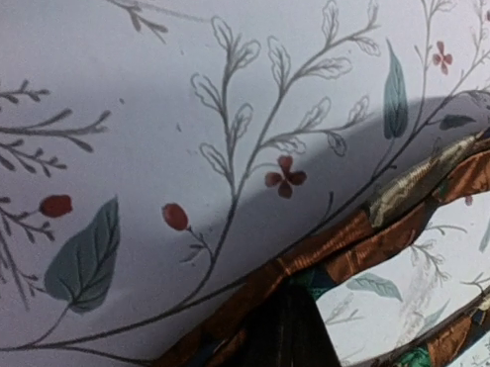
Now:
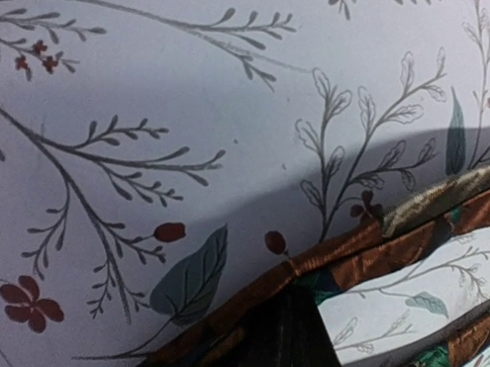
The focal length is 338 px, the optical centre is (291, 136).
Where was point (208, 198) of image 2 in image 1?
[94, 166]
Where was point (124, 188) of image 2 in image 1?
[6, 158]
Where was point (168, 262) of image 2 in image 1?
[57, 240]
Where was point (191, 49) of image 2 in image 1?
[75, 3]
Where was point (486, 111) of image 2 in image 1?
[431, 68]
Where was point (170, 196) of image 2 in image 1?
[53, 165]
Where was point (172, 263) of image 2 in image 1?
[62, 241]
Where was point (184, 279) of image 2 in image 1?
[77, 260]
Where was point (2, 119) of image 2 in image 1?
out of view
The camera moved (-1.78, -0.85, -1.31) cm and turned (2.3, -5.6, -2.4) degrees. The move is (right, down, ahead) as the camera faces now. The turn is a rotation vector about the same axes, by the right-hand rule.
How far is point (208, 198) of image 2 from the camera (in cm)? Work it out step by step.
Same point in image 1: (94, 166)
Lens distortion: too large to triangulate
Depth ≈ 8.8 cm
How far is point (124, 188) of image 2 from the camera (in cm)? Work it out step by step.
Same point in image 1: (6, 158)
Lens distortion: too large to triangulate
Depth ≈ 7.9 cm
